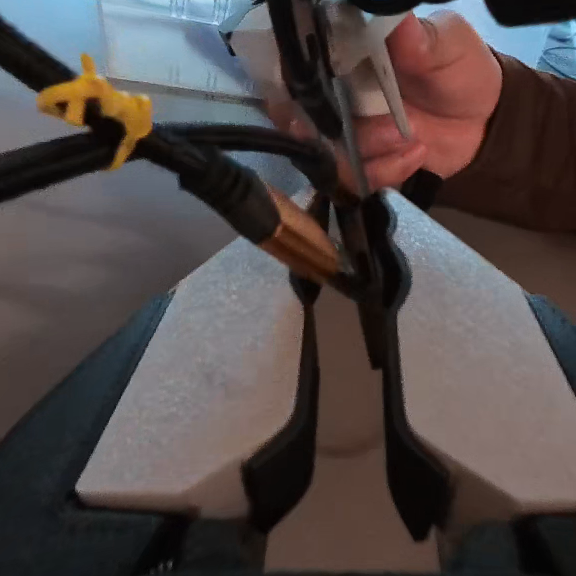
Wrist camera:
Camera-to-gold-collared plug seen at column 299, row 248 range? Round it.
10 cm

Camera-to-pixel column 97, row 336 range? Round it.
23 cm

Camera-to-pixel column 499, row 367 range? Round it.
8 cm

Camera-to-pixel column 11, row 173 range? Round it.
7 cm

Camera-to-pixel column 411, row 319 range? Round it.
9 cm

Camera-to-pixel column 414, row 291 range? Round it.
10 cm

Find out if pixel column 91, row 375 is farther than 12 cm from the camera
Return a boolean.
false

